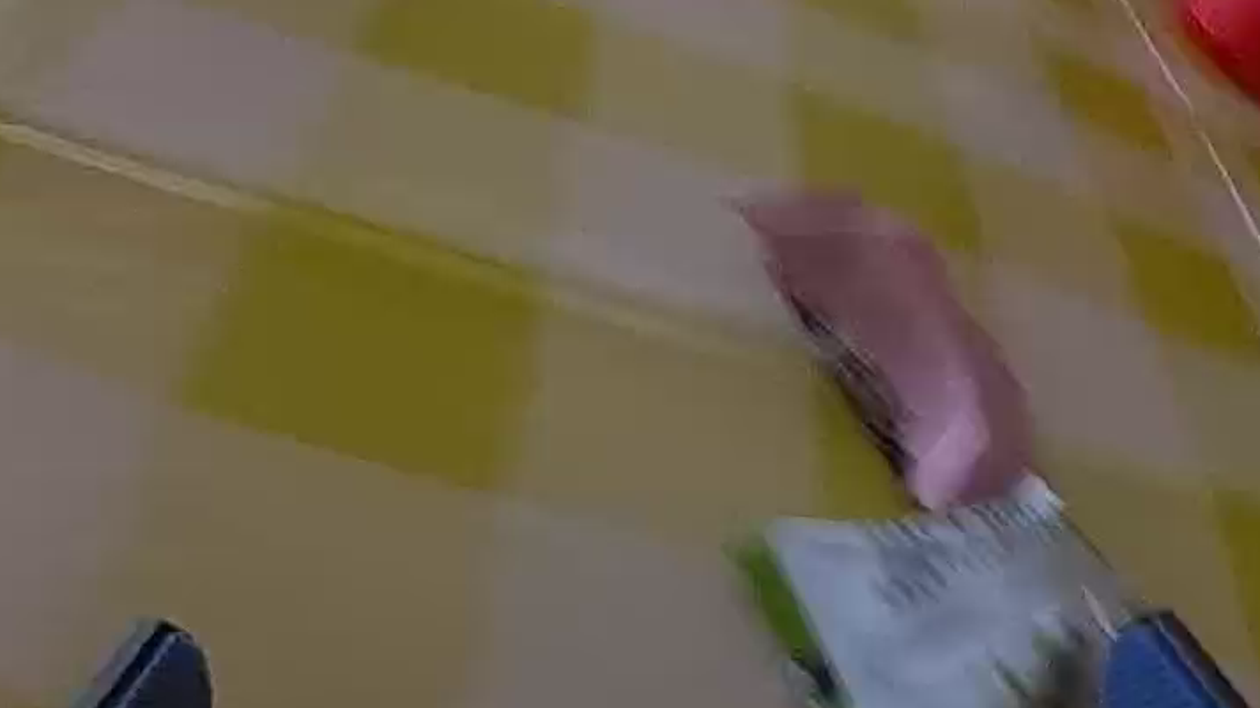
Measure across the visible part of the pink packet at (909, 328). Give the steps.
Actual size ≈ 3.1 cm
Opposite edges: (836, 376), (959, 297)
Size in pixels = √((959 − 836)² + (376 − 297)²) = 146 px
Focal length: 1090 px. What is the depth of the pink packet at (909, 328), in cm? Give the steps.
Distance = focal length × actual size ÷ size in pixels = 1090 × 3.1 ÷ 146 = 23.1 cm
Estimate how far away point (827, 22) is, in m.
0.351
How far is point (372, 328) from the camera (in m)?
0.194
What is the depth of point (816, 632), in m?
0.174
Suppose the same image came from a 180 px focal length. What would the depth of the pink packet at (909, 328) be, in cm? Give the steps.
Distance = focal length × actual size ÷ size in pixels = 180 × 3.1 ÷ 146 = 3.8 cm
